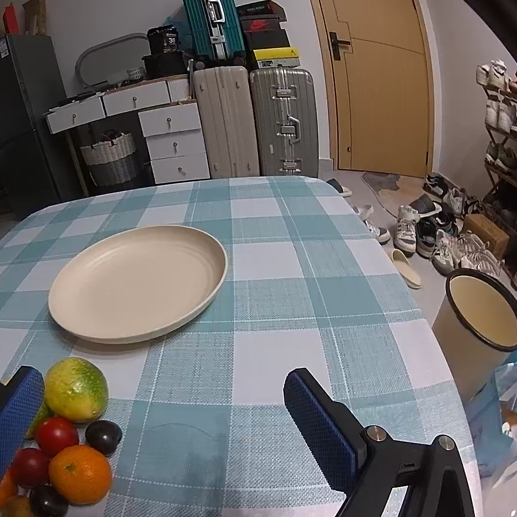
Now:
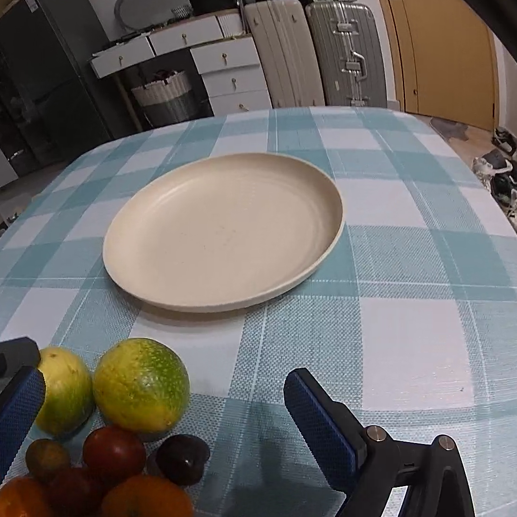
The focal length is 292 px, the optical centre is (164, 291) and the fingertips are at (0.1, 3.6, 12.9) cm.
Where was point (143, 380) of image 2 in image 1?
[78, 382]
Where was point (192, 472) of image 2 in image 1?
[111, 444]
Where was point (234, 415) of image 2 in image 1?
[139, 410]
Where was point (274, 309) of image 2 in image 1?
[170, 342]
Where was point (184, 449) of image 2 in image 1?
[105, 428]
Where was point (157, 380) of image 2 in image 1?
[87, 383]
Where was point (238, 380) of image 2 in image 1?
[142, 388]
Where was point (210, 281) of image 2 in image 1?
[126, 323]
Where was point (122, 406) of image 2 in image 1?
[64, 399]
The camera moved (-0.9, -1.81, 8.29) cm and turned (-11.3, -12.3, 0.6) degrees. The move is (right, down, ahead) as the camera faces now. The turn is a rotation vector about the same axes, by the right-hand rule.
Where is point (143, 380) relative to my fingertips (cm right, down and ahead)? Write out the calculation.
Match in image 1: (78, 382)
Lens distortion: small
With the camera's turn undone = (78, 382) rotated by (11.3, 12.3, -0.6) degrees = (146, 320)
Shift in y = 320 - 380 = -60 px
Pixels from centre = 320 - 291 = 29 px
Depth = (focal length * move down - pixels from centre * move ahead) / shift = (292 * (-1.81) - 29 * 8.29) / (-60) = (-528.52 - 240.41) / (-60) = -768.93 / (-60) = 12.8 cm
Right of the camera = (x - centre x) * depth / focal length = (143 - 164) * 12.8 / 292 = -0.9 cm
Down from the camera = (y - centre y) * depth / focal length = (380 - 291) * 12.8 / 292 = 3.9 cm
Offset = (right, down, depth) - fingertips = (-0.9, 3.9, 12.8) - (0.1, 3.6, 12.9) = (-1.0, 0.3, -0.1) cm
Is that point where the fingertips would close? yes
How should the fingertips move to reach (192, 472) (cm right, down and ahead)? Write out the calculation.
Match in image 1: (111, 444)
Lens distortion: large, but it mostly cancels out here
With the camera's turn undone = (111, 444) rotated by (11.3, 12.3, -0.6) degrees = (177, 375)
Shift in y = 375 - 472 = -97 px
Pixels from centre = 375 - 291 = 84 px
Depth = (focal length * move down - pixels from centre * move ahead) / shift = (292 * (-1.81) - 84 * 8.29) / (-97) = (-528.52 - 696.36) / (-97) = -1224.88 / (-97) = 12.6 cm
Right of the camera ~ 1.4 cm
Down from the camera ~ 9.1 cm
Offset = (right, down, depth) - fingertips = (1.4, 9.1, 12.6) - (0.1, 3.6, 12.9) = (1.3, 5.5, -0.3) cm
Is that point where the fingertips would close? no
